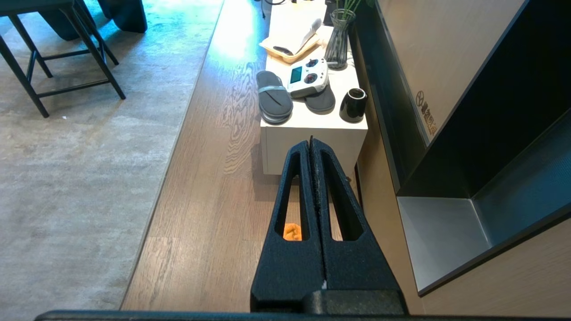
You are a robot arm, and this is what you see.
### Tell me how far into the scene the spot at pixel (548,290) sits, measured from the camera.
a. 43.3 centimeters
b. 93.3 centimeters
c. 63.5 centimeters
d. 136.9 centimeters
a

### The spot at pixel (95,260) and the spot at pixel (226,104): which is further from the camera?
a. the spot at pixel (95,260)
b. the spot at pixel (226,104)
b

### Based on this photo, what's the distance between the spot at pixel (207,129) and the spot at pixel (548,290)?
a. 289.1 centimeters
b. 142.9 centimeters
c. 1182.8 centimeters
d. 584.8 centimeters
b

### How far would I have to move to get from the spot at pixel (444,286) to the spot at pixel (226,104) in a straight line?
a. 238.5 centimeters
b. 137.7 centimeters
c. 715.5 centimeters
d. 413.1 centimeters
b

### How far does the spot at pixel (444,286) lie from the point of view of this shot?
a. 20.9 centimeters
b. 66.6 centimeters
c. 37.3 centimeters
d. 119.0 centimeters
b

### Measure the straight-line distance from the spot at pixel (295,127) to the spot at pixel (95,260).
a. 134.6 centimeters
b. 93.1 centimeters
b

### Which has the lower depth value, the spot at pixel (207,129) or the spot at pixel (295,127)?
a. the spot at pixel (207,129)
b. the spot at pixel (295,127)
b

